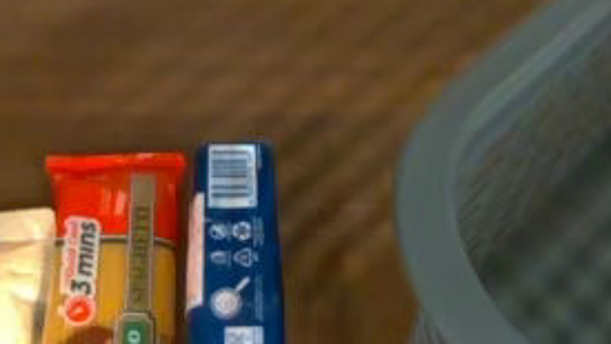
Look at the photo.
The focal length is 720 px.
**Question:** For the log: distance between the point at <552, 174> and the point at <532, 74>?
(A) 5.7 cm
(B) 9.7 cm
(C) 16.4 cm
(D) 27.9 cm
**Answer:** (D)

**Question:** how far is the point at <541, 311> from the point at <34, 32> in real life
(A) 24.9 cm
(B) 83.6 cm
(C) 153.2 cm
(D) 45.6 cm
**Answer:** (D)

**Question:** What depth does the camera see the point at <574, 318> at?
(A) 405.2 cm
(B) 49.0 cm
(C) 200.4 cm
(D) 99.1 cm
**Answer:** (B)

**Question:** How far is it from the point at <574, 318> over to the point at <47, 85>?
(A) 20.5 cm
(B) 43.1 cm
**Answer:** (B)

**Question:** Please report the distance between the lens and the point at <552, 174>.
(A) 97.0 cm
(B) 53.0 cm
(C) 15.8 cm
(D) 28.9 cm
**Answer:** (B)

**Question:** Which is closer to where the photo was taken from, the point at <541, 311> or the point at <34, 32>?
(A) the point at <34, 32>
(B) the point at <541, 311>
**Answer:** (B)

